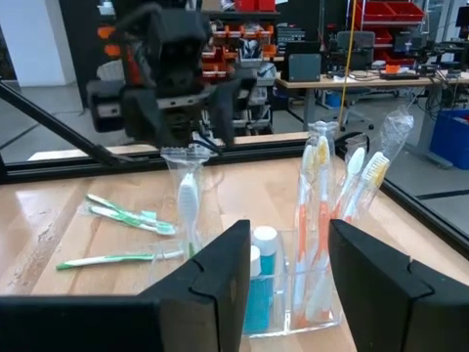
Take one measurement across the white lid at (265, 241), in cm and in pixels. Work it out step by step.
Physical span ≈ 2.9 cm
Opposite edges: (265, 226), (265, 255)
Span in pixels = 255 − 226 = 29 px
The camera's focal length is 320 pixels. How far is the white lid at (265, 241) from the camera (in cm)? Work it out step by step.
Distance = focal length × physical span ÷ span in pixels = 320 × 2.9 ÷ 29 = 32.0 cm
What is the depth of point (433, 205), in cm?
221.6
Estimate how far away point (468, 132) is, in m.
2.645
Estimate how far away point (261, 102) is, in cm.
241.7
